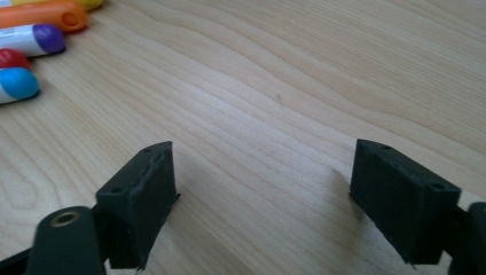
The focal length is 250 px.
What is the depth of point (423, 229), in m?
0.061
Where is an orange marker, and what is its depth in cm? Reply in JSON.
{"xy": [42, 16], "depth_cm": 13.7}
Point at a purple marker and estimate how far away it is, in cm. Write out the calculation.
Position in the image: (34, 40)
Edges: (33, 24), (33, 56)
Apparent size = 56 − 24 = 32 px
Physical size ≈ 1.6 cm
Distance from the camera = focal length × physical size / apparent size = 250 × 1.6 / 32 = 12.5 cm
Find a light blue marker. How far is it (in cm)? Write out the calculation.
Position in the image: (17, 85)
Edges: (20, 68), (20, 100)
Apparent size = 100 − 68 = 32 px
Physical size ≈ 1.6 cm
Distance from the camera = focal length × physical size / apparent size = 250 × 1.6 / 32 = 12.5 cm
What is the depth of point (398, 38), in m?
0.148
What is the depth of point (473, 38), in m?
0.148
